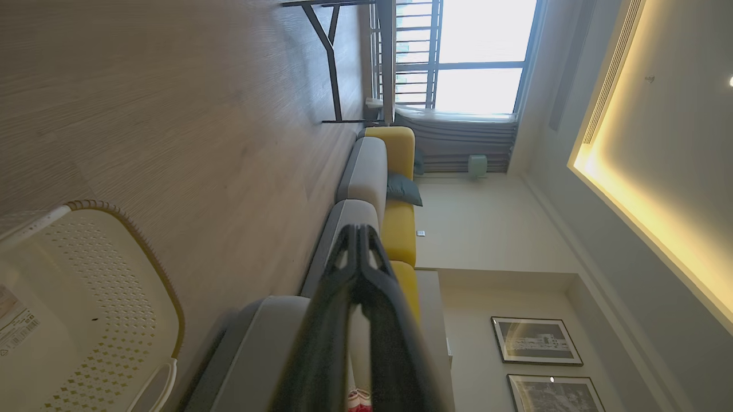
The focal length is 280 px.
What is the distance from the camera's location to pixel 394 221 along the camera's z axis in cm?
262.9

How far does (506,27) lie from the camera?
3.169 metres

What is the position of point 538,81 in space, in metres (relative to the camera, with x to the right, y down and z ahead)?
(2.028, -1.341, 3.177)

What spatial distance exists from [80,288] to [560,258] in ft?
10.642

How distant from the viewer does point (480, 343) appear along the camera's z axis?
2.305 meters

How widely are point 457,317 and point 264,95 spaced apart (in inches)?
95.31

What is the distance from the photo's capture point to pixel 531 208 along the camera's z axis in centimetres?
330.4

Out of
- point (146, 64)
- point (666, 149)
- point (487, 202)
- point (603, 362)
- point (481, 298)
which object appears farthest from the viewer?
point (487, 202)

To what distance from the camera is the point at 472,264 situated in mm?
2637

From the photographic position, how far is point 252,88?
3.142 feet

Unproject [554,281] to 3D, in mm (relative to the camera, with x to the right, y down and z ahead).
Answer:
(1774, 789, 2543)

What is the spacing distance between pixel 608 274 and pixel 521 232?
2.674 ft

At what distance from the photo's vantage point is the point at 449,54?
3427 mm

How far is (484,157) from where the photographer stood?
372.0 cm

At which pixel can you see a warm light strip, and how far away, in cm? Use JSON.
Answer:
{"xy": [630, 200], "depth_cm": 216.8}

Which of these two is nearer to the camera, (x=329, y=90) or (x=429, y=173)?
(x=329, y=90)

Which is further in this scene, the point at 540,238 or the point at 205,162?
the point at 540,238

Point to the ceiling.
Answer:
(676, 115)

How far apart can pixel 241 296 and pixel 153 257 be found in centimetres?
55.7
